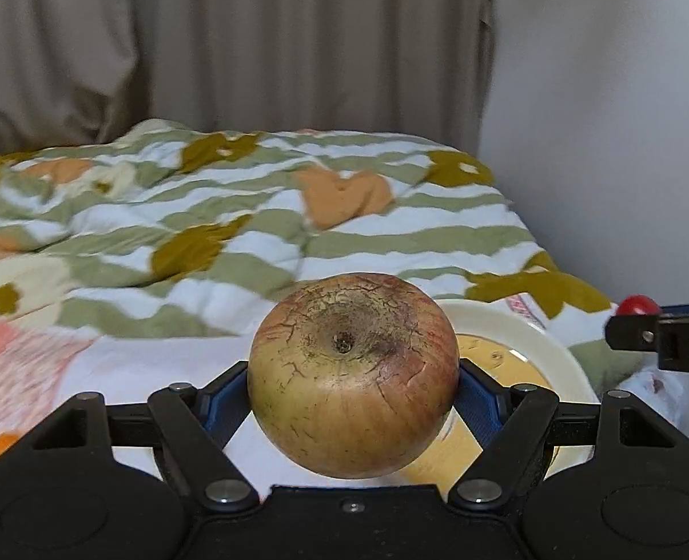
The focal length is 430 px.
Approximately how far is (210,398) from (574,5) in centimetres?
108.7

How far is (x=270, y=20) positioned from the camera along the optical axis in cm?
113.2

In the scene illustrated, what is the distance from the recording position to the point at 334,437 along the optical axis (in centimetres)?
11.2

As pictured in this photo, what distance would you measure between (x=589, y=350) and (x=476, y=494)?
55.1 cm

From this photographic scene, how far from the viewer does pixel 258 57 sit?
1203 mm

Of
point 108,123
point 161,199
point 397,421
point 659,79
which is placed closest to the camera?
point 397,421

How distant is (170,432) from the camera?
0.082 metres

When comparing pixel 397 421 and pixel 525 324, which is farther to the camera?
pixel 525 324

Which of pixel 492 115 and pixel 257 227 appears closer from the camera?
pixel 257 227

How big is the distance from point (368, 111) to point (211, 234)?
851mm

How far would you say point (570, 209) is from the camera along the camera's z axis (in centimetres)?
93.2

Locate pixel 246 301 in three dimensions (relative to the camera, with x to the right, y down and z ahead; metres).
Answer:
(-0.148, 0.032, 0.638)

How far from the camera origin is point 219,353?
0.373 metres

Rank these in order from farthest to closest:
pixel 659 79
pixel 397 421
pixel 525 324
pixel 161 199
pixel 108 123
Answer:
pixel 108 123 > pixel 161 199 > pixel 659 79 > pixel 525 324 > pixel 397 421

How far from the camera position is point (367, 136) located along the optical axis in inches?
49.27

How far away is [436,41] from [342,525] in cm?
146.6

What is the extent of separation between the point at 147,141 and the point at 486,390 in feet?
4.056

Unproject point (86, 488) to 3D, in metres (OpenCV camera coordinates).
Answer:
(-0.043, 0.035, 0.056)

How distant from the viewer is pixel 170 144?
1.085m

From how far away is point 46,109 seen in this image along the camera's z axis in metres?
1.034

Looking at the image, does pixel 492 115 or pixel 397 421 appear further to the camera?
pixel 492 115

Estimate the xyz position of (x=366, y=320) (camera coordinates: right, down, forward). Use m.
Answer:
(0.007, 0.012, 0.127)

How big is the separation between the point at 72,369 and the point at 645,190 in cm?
95.0
